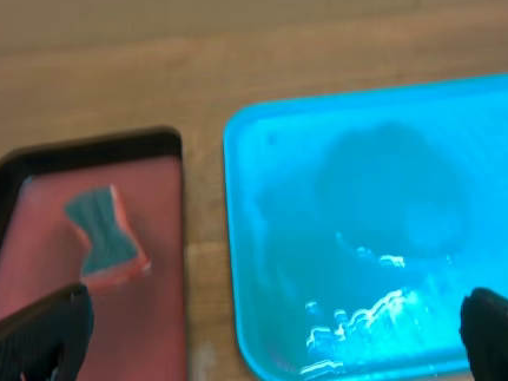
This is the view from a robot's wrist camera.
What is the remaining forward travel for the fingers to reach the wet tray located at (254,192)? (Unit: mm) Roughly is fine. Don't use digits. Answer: two hundred sixty-two millimetres
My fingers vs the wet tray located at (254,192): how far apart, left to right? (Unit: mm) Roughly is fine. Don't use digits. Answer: twenty-four millimetres left
